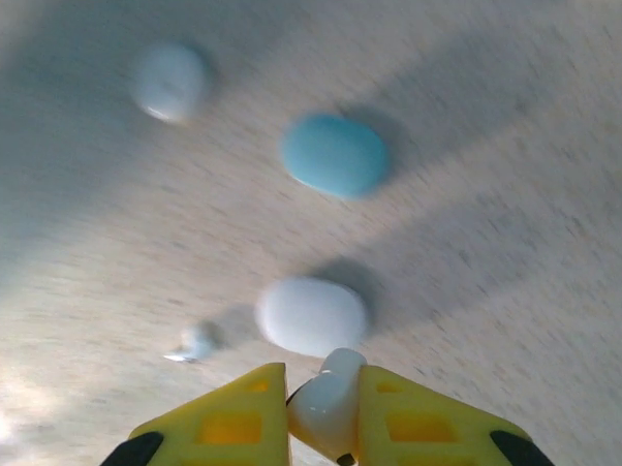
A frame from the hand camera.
Prompt: Estimate the camera's range to the white pebble case at column 311, row 315. Tell me briefly.
Response: The camera is 21.3 centimeters from the white pebble case at column 311, row 315.

Prompt: Estimate the camera's range to the small white earbud at column 328, row 400. Tell me briefly.
Response: The camera is 8.1 centimeters from the small white earbud at column 328, row 400.

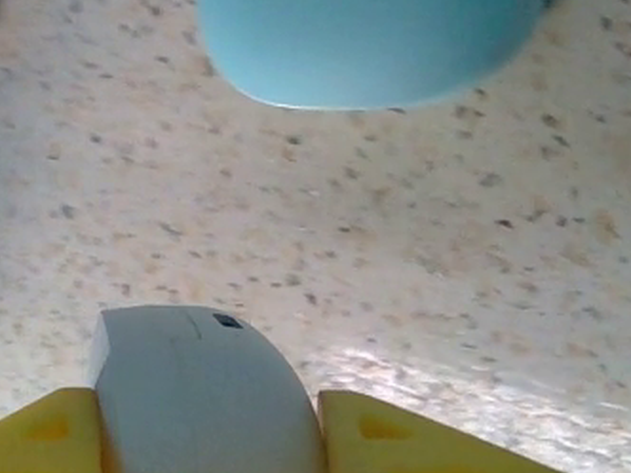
Prompt: Estimate the camera's range to the white pebble-shaped case at column 206, row 456. Tell me briefly.
Response: The camera is 7.9 centimeters from the white pebble-shaped case at column 206, row 456.

Prompt: Estimate the camera's range to the surface at column 126, row 145. Tell me briefly.
Response: The camera is 18.8 centimeters from the surface at column 126, row 145.

